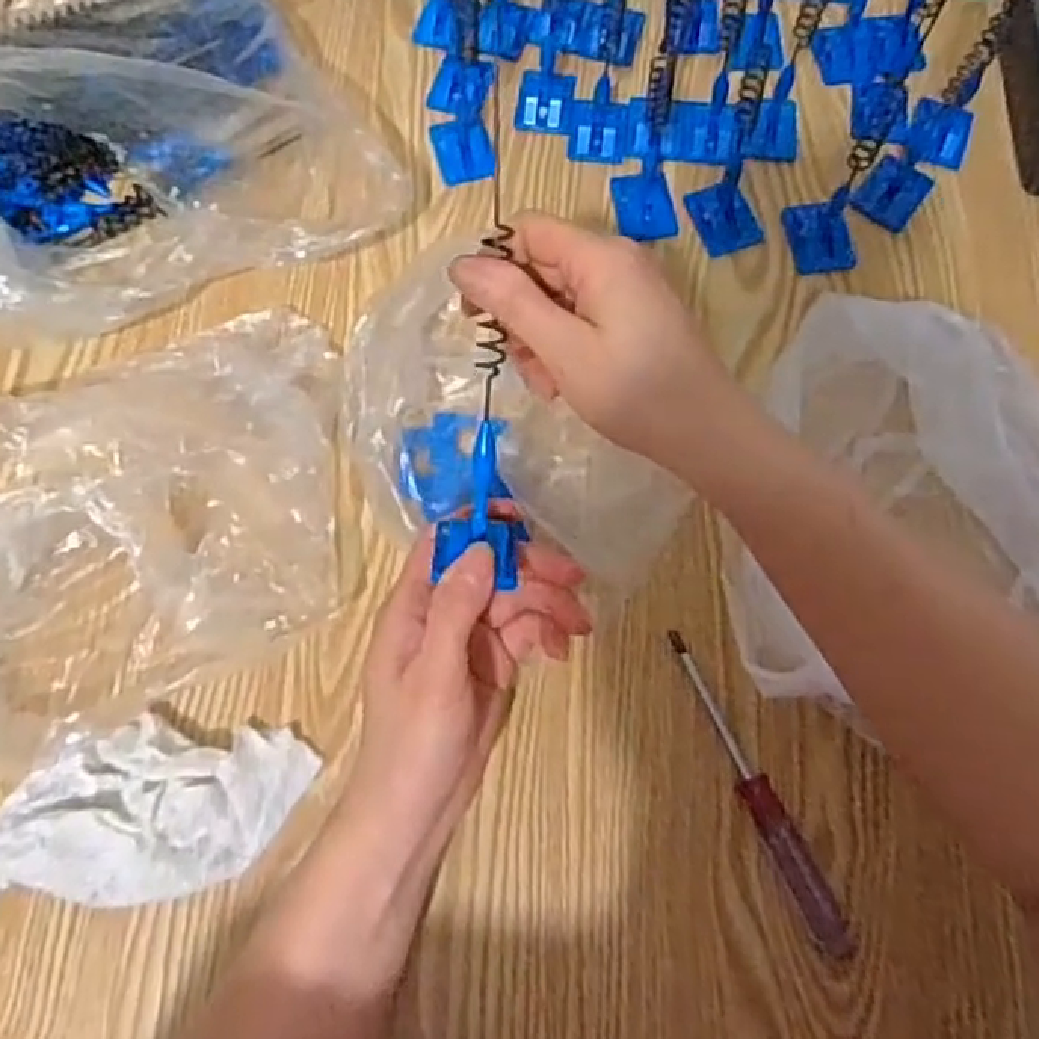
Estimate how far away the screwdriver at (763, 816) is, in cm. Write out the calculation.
Opposite edges: (672, 630), (846, 961)
Actual size across the line of sight ≈ 17.3 cm
Size in the image = √((846 − 672)² + (961 − 630)²) = 374 px
Focal length ≈ 970 px
Distance = focal length × actual size / size in the image = 970 × 17.3 / 374 = 44.9 cm
